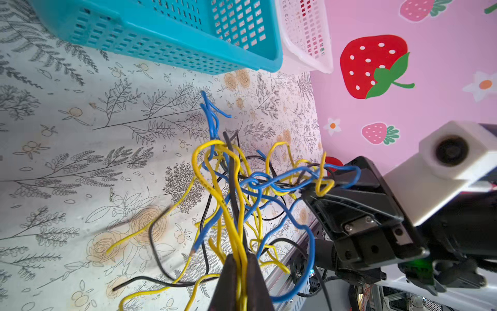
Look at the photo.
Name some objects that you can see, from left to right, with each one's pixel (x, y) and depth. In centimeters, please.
1. blue plastic basket: [210, 37]; 14.9 cm
2. white plastic basket: [305, 37]; 44.7 cm

